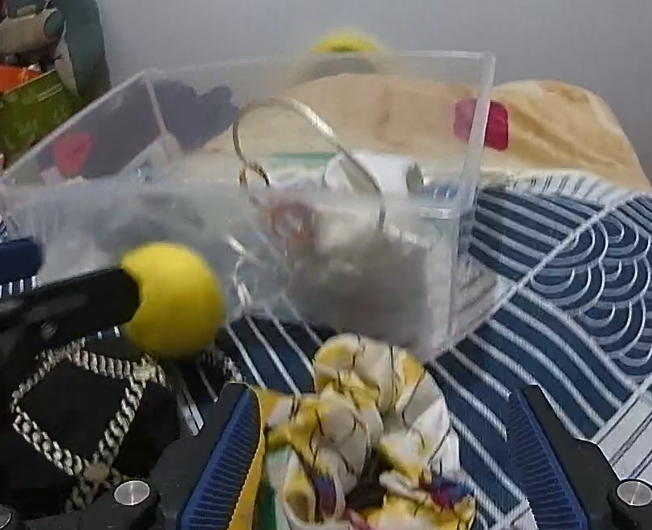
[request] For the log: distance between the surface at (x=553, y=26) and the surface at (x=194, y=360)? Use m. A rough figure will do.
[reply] 1.51 m
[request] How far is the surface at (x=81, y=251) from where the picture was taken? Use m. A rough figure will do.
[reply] 0.24 m
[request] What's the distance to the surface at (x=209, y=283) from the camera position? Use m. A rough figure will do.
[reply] 0.19 m
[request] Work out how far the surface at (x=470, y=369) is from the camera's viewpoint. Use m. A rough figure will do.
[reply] 0.19 m
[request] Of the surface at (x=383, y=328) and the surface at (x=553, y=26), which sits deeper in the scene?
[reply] The surface at (x=553, y=26)
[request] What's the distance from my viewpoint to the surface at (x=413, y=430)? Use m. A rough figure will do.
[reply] 0.16 m
